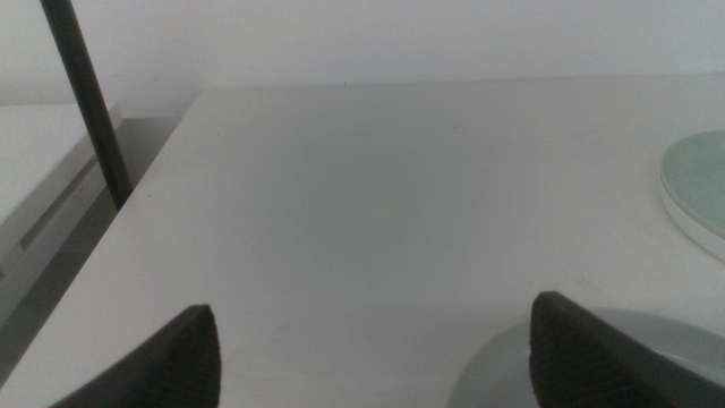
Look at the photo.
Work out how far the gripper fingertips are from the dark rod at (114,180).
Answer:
roughly 15.6 in
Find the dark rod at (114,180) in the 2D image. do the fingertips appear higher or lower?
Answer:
lower
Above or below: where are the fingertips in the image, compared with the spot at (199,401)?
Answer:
above
